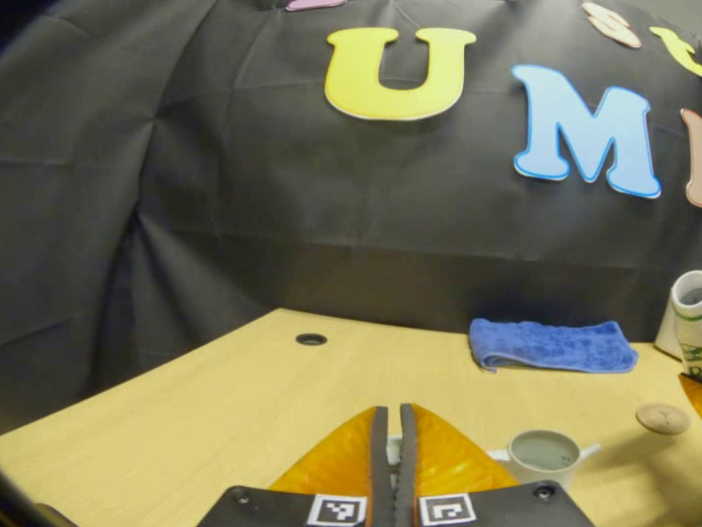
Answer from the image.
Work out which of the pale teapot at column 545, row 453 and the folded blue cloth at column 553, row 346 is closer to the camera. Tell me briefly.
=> The pale teapot is nearer the lens.
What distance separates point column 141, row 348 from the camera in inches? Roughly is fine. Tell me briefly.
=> I'd estimate 31 inches.
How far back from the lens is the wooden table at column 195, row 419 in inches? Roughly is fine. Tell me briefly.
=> The depth is 11 inches.
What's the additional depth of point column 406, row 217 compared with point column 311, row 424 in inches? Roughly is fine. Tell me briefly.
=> My estimate is 13 inches.
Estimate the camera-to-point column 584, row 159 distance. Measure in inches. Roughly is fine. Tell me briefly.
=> Roughly 21 inches.
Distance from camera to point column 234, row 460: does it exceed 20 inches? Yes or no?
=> No.
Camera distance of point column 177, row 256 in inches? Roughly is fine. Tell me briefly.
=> About 29 inches from the camera.
